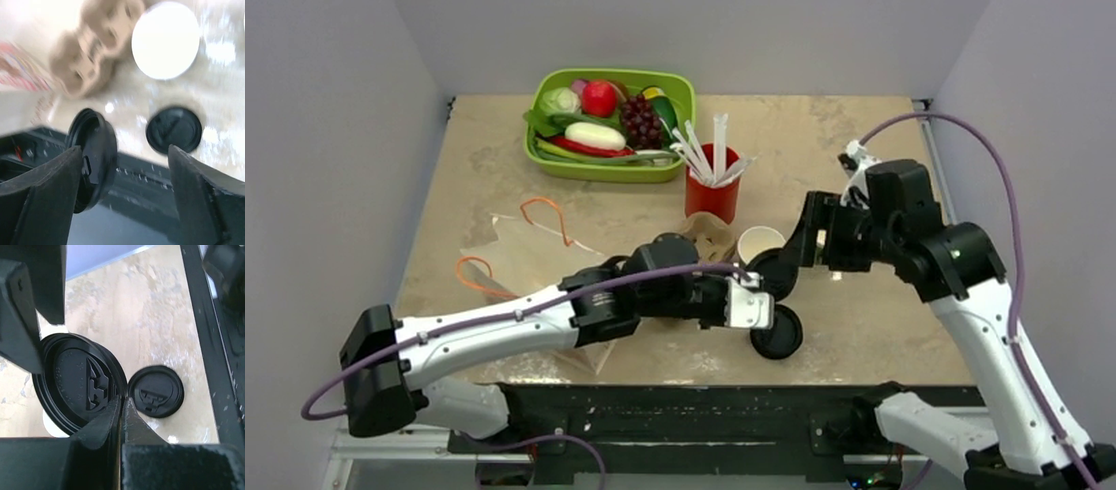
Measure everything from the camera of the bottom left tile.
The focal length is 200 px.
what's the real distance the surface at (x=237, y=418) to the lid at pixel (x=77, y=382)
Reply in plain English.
The lid at pixel (x=77, y=382) lies at a distance from the surface at (x=237, y=418) of about 10.8 inches.
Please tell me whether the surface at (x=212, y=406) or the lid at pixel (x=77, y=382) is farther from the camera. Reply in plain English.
Depth comparison of the surface at (x=212, y=406) and the lid at pixel (x=77, y=382): the farther is the surface at (x=212, y=406).
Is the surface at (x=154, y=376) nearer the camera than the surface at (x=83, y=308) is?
Yes
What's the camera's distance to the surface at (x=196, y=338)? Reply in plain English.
In camera coordinates, the surface at (x=196, y=338) has a depth of 14.9 inches.
